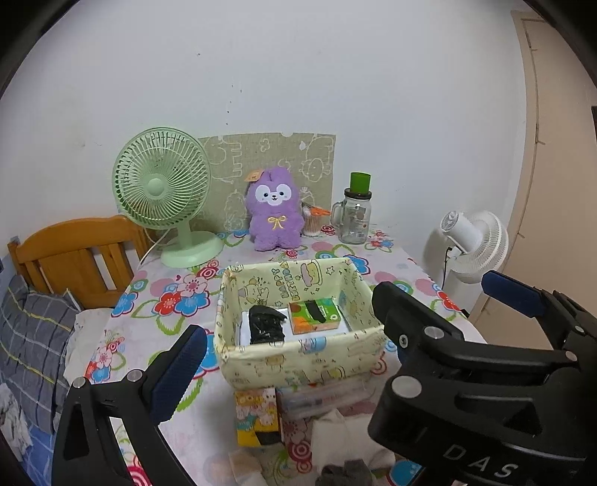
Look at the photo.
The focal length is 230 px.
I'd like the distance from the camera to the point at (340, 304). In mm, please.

369mm

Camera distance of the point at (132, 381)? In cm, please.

5.7cm

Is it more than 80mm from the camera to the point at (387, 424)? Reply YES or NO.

NO

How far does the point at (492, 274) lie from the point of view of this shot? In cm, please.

12.3cm

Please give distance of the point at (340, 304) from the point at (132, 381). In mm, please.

343mm

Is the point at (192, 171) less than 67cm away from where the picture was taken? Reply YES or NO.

YES

